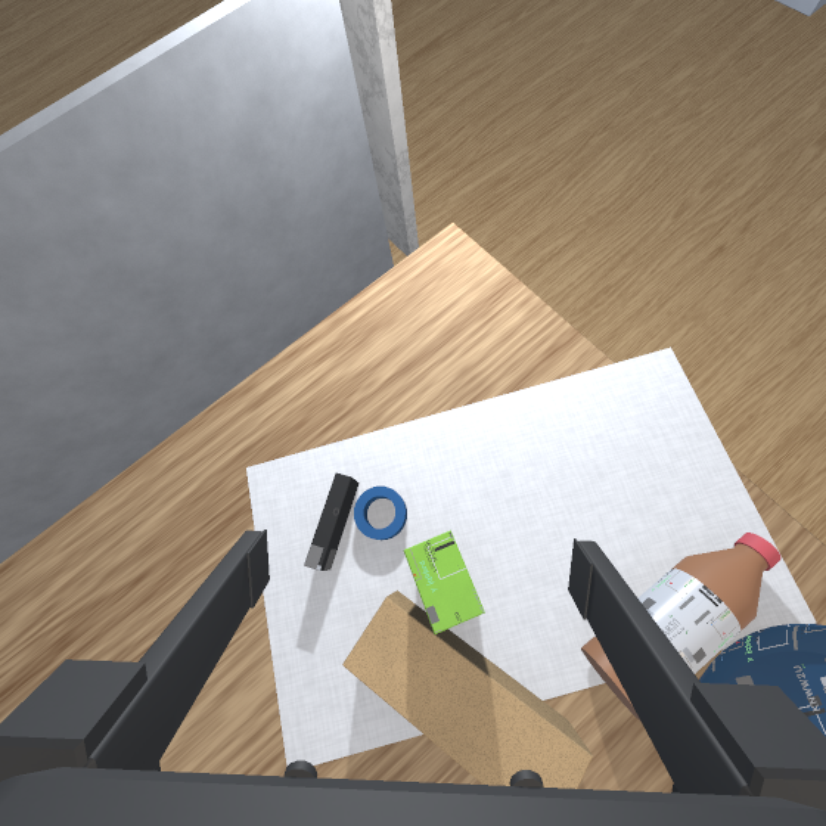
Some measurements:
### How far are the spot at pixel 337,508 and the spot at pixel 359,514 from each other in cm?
3

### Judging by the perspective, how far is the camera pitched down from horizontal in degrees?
71

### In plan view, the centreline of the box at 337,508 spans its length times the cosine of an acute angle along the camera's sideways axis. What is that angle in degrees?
74

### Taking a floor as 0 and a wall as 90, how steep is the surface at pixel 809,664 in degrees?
0

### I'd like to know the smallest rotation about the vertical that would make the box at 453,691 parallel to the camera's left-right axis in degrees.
35

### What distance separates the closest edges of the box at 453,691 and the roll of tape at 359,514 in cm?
5

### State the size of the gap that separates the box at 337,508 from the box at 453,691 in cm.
7

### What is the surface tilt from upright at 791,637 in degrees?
57

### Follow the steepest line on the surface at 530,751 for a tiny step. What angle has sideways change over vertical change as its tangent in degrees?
90

